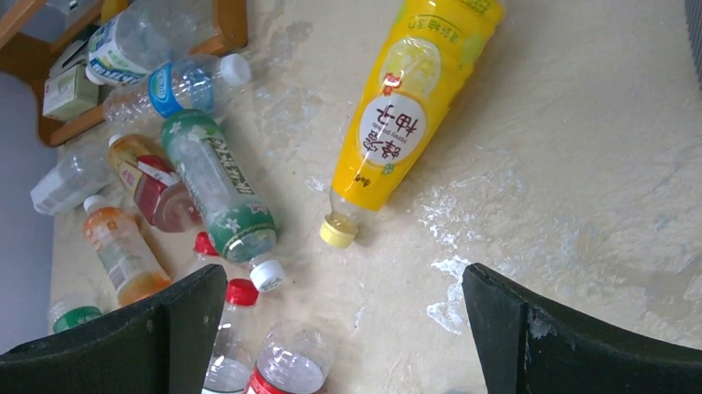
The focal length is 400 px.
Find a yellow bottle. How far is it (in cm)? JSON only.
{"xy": [443, 28], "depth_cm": 25.8}
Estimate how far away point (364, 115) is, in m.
0.295
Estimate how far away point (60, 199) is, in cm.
61.5
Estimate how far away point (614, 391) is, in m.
0.066
